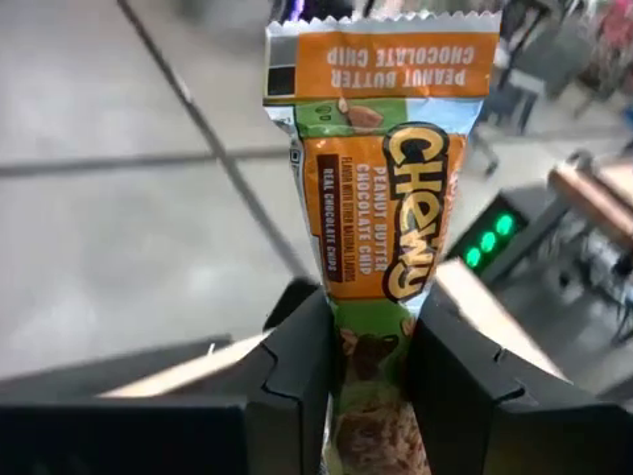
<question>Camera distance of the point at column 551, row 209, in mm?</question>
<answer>1425</answer>
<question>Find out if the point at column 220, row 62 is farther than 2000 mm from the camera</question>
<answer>Yes</answer>
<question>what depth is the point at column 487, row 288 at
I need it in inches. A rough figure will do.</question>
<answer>68</answer>
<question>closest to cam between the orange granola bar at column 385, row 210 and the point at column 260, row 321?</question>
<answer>orange granola bar at column 385, row 210</answer>
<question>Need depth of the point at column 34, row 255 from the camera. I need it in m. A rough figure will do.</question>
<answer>1.44</answer>
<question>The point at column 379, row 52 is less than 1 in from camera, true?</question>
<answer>No</answer>
